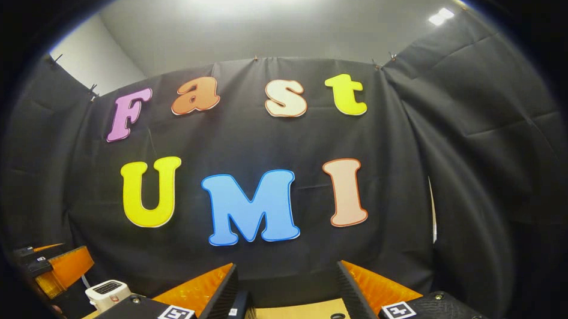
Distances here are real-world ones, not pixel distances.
measured distance pixel (284,68) to pixel (435,267): 134.5 centimetres
pixel (283,273) depth from viewpoint: 62.0 centimetres
d_depth(pixel (284,68), pixel (435,267)): 37.7 centimetres
pixel (169,187) distance from pixel (207,249): 31.3 centimetres
